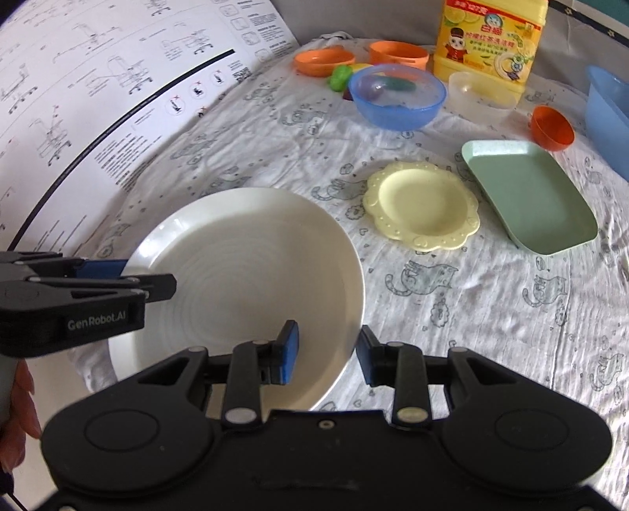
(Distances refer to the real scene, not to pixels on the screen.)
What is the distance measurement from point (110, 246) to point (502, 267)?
0.355 metres

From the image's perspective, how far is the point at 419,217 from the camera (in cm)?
22.5

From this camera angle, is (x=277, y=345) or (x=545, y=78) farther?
(x=545, y=78)

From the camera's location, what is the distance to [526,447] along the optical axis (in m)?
0.038

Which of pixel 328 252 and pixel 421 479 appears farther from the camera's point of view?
pixel 328 252

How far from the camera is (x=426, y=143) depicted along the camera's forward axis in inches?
10.91

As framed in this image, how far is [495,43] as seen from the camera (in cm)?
26.5

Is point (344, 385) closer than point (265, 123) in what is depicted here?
Yes

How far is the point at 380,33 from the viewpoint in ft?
1.509

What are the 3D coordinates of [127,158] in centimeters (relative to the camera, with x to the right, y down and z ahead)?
(-26.2, -13.3, 30.5)

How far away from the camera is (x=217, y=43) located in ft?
1.264

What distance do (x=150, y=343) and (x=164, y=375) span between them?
0.111 metres

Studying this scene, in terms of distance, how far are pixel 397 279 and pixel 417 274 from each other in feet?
0.052

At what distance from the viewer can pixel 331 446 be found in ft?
0.159

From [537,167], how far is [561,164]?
0.176 ft

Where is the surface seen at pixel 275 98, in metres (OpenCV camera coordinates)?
(-0.067, -0.215, 0.344)

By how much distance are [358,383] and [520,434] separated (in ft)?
0.404

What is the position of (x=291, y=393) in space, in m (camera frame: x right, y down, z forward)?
(-0.018, 0.069, 0.138)

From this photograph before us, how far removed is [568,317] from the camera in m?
0.172

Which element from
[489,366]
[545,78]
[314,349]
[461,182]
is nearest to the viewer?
[489,366]

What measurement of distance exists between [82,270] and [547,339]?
343 millimetres

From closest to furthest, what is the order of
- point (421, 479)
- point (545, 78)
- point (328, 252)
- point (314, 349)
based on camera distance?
1. point (421, 479)
2. point (314, 349)
3. point (328, 252)
4. point (545, 78)

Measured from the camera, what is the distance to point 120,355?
143 millimetres
